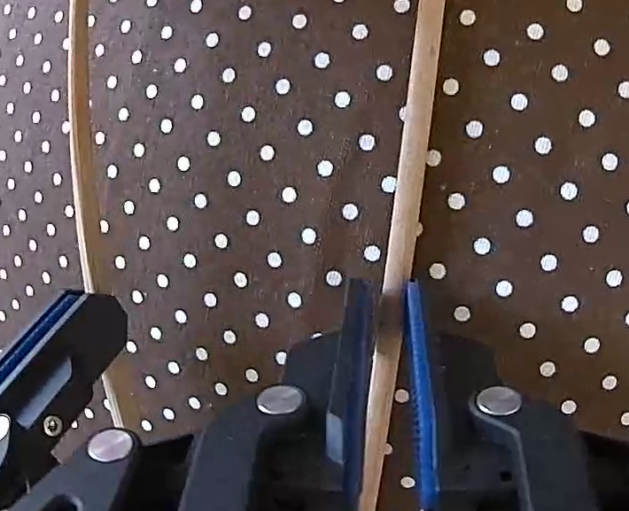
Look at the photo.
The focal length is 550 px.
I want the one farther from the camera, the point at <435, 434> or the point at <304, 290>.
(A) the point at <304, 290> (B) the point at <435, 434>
(A) the point at <304, 290>
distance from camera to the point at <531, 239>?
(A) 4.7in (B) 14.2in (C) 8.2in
(A) 4.7in
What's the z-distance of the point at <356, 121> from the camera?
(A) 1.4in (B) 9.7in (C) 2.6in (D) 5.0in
(D) 5.0in
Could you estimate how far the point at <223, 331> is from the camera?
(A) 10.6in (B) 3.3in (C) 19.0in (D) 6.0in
(D) 6.0in
